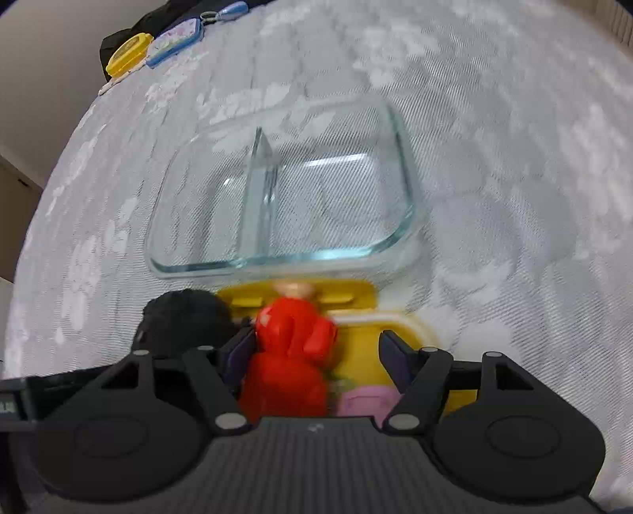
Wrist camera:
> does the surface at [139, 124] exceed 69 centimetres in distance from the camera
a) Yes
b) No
b) No
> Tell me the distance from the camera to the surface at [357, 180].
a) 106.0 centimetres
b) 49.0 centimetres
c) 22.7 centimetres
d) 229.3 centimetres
c) 22.7 centimetres
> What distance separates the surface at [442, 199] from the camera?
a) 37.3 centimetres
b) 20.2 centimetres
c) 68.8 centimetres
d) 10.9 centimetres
b) 20.2 centimetres
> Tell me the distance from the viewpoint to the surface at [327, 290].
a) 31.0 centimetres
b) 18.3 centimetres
b) 18.3 centimetres
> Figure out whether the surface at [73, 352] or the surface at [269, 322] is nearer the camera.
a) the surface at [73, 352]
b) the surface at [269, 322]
b) the surface at [269, 322]
